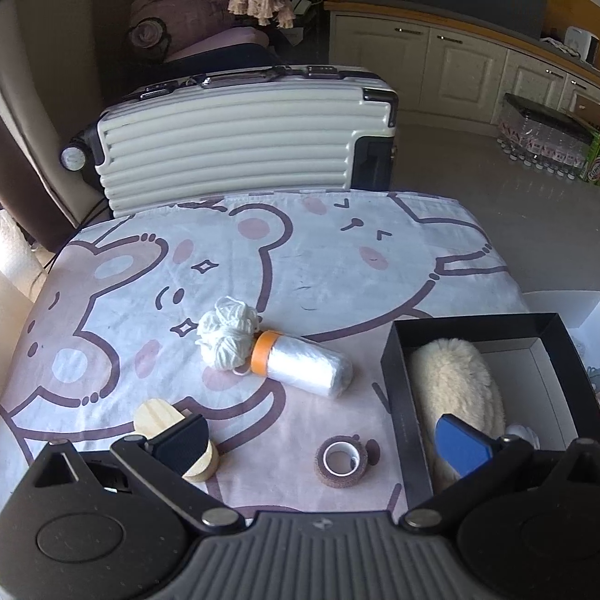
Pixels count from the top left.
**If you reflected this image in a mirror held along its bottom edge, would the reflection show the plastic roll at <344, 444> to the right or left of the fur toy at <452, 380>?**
Left

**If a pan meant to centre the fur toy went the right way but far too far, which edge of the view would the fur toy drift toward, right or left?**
Left

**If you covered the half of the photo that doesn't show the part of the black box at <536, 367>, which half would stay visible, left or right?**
Right

